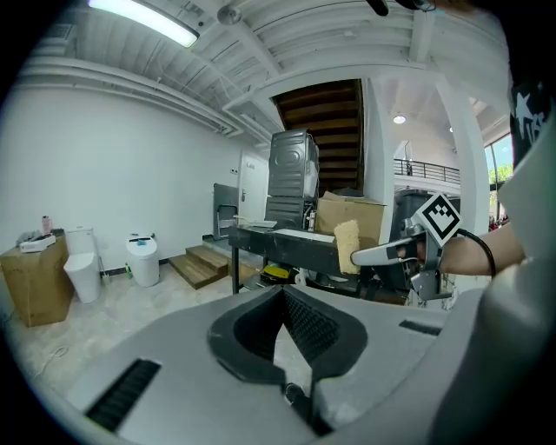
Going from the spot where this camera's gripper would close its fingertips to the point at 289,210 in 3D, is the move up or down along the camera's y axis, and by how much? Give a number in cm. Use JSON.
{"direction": "up", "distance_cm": 18.3}

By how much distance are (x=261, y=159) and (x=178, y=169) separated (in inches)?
94.52

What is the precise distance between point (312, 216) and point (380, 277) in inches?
35.78

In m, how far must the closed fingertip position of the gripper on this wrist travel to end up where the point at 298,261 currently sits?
0.613

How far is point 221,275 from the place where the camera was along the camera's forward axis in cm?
167.4

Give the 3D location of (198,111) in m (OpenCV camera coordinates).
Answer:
(-1.340, -1.835, 1.594)

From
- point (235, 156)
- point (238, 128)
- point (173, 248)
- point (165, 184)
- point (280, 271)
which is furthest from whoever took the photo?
point (235, 156)

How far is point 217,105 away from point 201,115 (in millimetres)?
345

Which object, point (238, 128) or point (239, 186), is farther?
point (239, 186)

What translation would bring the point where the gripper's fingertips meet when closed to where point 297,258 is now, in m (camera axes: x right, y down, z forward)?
(0.092, 0.147, 0.586)

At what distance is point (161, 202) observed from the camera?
1636 mm

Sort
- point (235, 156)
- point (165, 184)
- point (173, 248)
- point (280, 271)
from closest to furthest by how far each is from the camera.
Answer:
point (280, 271) → point (165, 184) → point (173, 248) → point (235, 156)

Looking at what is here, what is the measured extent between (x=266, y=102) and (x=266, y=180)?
2.489 m

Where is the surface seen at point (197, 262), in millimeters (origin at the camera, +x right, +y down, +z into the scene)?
(-1289, 652, 1836)

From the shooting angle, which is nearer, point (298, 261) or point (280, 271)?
point (298, 261)

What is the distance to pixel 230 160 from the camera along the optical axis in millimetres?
2742

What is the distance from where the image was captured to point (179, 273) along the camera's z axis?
1569 millimetres

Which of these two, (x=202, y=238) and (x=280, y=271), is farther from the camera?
(x=202, y=238)

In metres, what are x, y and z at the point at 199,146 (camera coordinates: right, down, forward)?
(-1.490, -1.411, 2.038)

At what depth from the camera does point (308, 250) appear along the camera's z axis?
0.665 metres

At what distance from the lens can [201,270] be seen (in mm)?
1634

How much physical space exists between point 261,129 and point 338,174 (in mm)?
1883

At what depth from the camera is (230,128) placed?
2218mm

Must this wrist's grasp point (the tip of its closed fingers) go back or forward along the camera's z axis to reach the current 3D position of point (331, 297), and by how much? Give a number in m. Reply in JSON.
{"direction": "back", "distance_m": 0.029}

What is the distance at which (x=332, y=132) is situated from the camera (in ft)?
6.333

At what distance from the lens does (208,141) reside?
2180mm

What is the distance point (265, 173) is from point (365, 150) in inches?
110.83
